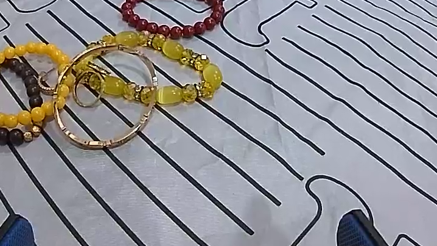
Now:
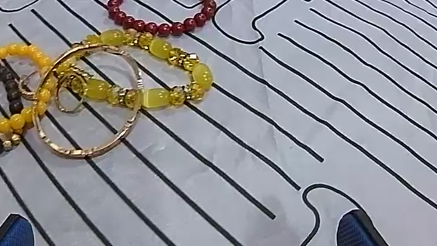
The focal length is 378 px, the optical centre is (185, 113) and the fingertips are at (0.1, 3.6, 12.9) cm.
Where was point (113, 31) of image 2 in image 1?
[128, 32]
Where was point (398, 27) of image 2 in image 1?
[396, 34]
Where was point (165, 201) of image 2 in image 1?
[179, 189]
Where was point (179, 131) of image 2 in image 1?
[191, 125]
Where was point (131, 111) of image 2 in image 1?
[147, 107]
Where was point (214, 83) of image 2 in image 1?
[223, 82]
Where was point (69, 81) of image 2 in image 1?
[87, 78]
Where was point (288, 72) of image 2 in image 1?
[292, 74]
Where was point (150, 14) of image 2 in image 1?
[162, 18]
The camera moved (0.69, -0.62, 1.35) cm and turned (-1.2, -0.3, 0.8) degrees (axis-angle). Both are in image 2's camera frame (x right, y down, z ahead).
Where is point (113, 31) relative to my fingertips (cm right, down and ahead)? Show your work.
Same point in image 1: (128, 32)
Lens distortion: small
With the camera's turn undone = (128, 32) rotated by (1.2, 0.3, -0.8) degrees = (129, 25)
Parallax in x = 129 - 113 = 16 px
Pixels from centre = 129 - 185 = -56 px
Depth = (focal length · move right - pixels from centre · move ahead) / parallax = (378 · 0.69 - (-56) · 1.35) / 16 = (260.82 - (-75.6)) / 16 = 336.42 / 16 = 21.0 cm
Right of the camera = (x - centre x) · depth / focal length = (113 - 185) · 21.0 / 378 = -4.0 cm
Down from the camera = (y - centre y) · depth / focal length = (31 - 113) · 21.0 / 378 = -4.6 cm
Offset = (right, down, depth) - fingertips = (-4.0, -4.6, 21.0) - (0.1, 3.6, 12.9) = (-4.1, -8.2, 8.1) cm
Would closing now pinch that exact spot? no
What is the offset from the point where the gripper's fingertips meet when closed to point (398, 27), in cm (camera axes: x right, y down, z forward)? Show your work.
Same point in image 1: (396, 34)
Lens distortion: too large to triangulate
Depth by eye ≈ 22.3 cm
Right of the camera ≈ 14.6 cm
Down from the camera ≈ -5.8 cm
Offset = (right, down, depth) - fingertips = (14.6, -5.8, 22.3) - (0.1, 3.6, 12.9) = (14.5, -9.4, 9.4) cm
Would closing now pinch that exact spot? no
